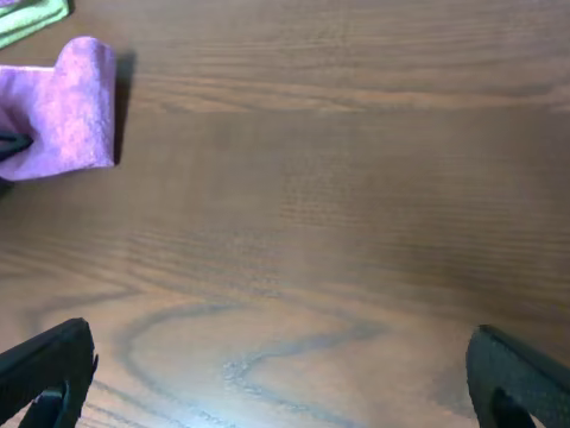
depth of point <134, 55> 0.439 metres.
Say which is more distant from the camera: point <6, 36> or point <24, 401>. Point <6, 36>.
Please tell me the depth of point <501, 278> as seen from the camera. 0.256 metres.
how far away is point <494, 201> from the camera in this shot 0.278 metres.
Work out how far point <257, 294> is from the camera's viewpoint. 0.289 metres.
